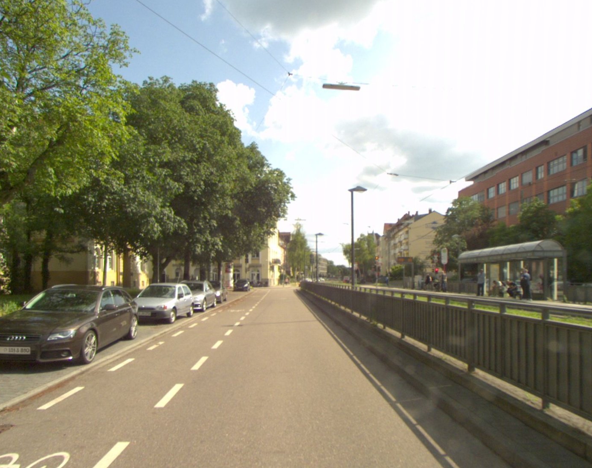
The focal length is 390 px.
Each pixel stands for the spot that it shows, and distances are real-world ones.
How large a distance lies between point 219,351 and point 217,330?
3.62 meters

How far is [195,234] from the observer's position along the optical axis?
22.1 m

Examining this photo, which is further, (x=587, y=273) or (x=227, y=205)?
(x=587, y=273)

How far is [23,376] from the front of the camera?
6.40m

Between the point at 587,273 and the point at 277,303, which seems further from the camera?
the point at 587,273

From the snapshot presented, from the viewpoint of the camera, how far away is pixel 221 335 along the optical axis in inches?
435

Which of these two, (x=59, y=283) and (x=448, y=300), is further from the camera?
(x=59, y=283)

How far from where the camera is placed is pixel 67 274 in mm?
38328

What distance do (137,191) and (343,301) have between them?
30.0ft

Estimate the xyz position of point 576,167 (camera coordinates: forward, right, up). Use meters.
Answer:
(55.02, 37.16, 8.55)

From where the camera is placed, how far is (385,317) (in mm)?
8975

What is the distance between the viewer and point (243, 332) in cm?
1149

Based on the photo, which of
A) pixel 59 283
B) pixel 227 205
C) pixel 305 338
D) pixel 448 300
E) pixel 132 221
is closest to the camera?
pixel 305 338

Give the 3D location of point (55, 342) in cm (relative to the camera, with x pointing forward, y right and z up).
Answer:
(630, -414, -185)

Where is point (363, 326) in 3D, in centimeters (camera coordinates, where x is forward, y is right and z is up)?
(1080, 187, -262)

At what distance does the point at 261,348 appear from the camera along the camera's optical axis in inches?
353

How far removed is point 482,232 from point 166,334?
48.4 m

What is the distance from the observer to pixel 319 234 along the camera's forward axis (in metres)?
29.1

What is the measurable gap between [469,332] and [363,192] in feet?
32.6

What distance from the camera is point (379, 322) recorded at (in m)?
9.52

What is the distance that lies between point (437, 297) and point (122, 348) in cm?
2478

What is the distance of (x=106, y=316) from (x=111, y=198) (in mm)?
10359

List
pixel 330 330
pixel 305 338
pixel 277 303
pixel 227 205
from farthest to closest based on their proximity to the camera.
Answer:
pixel 277 303
pixel 227 205
pixel 330 330
pixel 305 338
